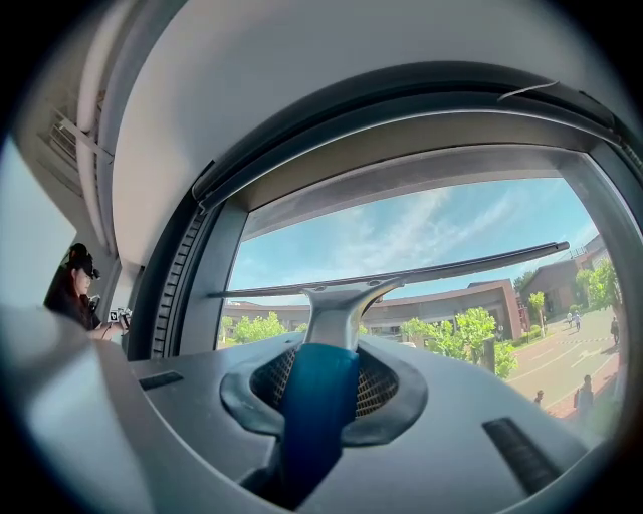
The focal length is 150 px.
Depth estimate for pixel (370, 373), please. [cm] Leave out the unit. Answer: 6.9
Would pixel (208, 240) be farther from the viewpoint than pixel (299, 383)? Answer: yes
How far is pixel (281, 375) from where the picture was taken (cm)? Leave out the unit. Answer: 7.0
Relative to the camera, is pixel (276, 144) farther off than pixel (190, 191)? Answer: no
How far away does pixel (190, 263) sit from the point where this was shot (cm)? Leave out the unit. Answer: 16.5
